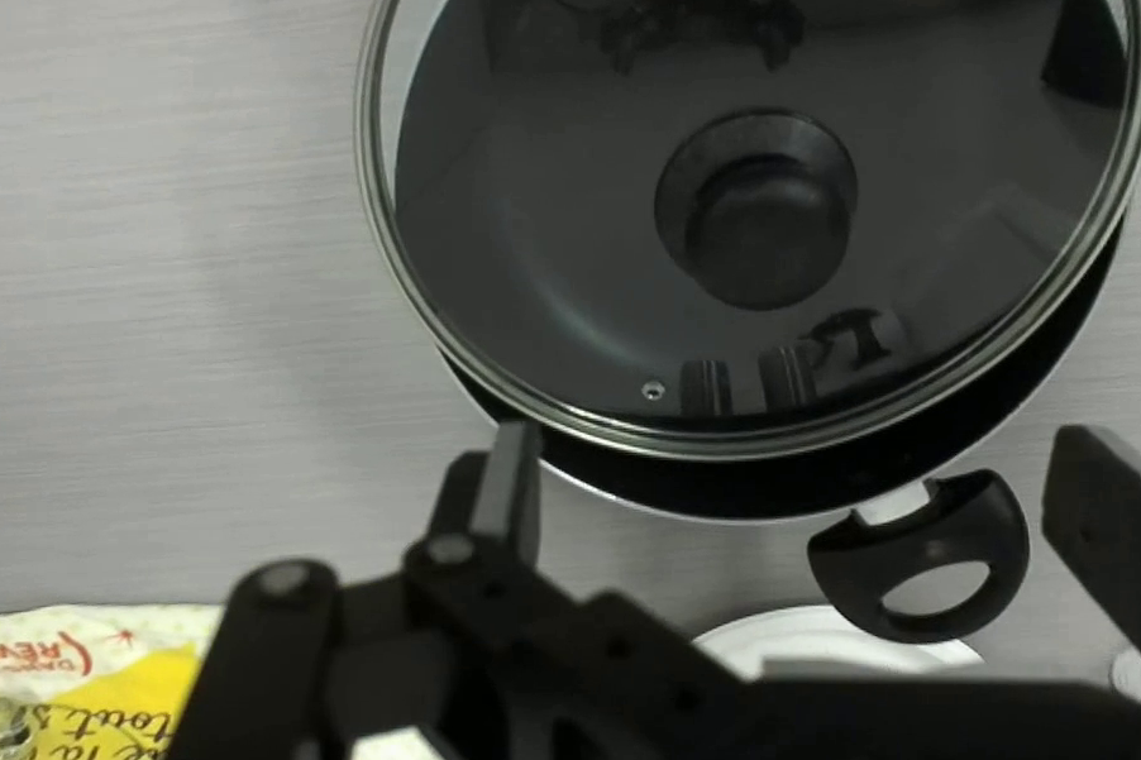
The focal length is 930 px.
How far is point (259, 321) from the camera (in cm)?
45.4
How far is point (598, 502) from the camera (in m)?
0.490
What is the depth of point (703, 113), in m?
0.403
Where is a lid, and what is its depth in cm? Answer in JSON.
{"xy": [757, 114], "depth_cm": 26.6}
